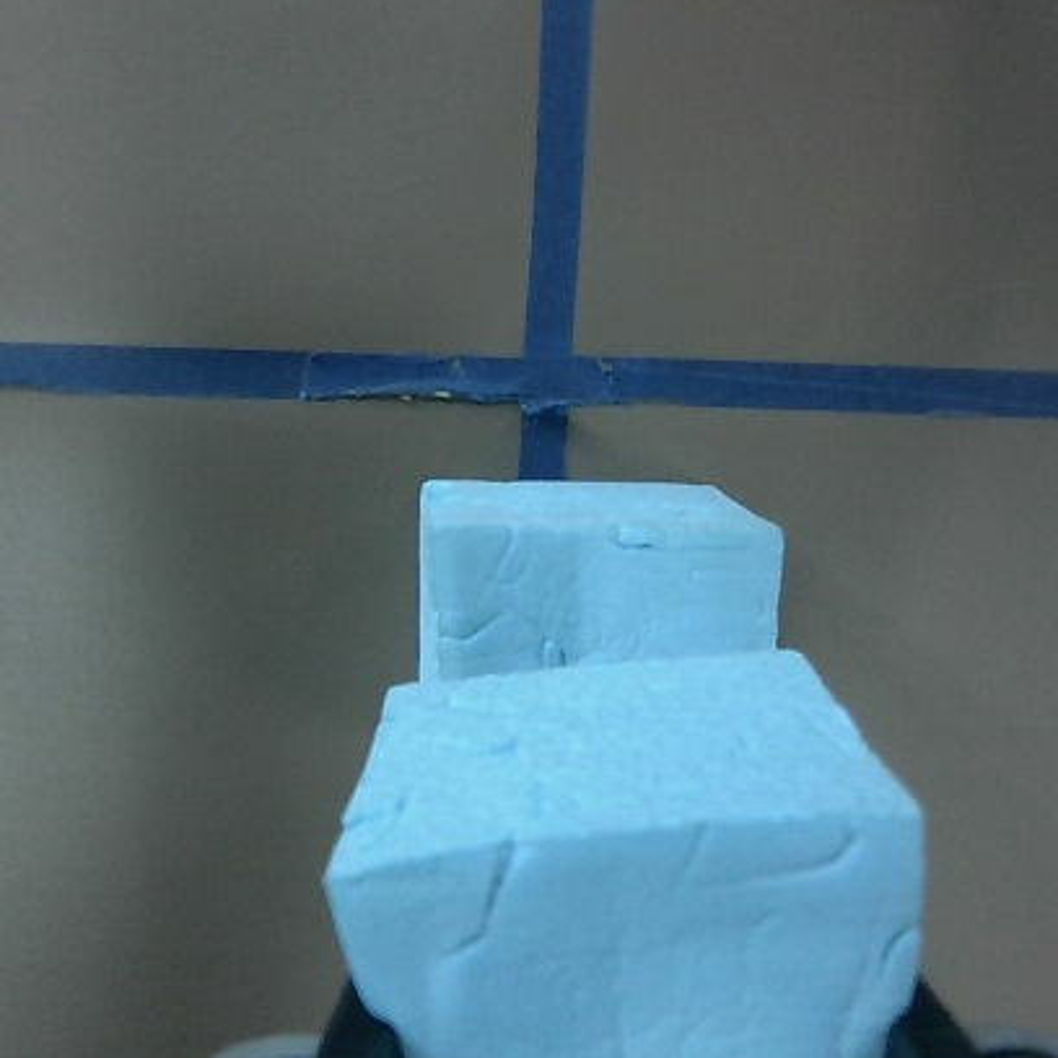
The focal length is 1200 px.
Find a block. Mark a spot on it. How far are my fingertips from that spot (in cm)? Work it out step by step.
Where the fingertips would meet: at (618, 965), depth: about 16.0 cm
Block: at (545, 574), depth: about 19.8 cm
Forward = object depth - fingertip depth = 19.8 - 16.0 = 3.8 cm
Right of the fingertips: about -0.9 cm
Down from the fingertips: about -5.1 cm
Distance = sqrt(forward^2 + right^2 + down^2) = sqrt(3.8^2 + (-0.9)^2 + (-5.1)^2) = 6.4 cm
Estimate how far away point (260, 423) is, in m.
0.25
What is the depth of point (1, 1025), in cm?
26.5
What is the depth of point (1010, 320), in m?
0.25
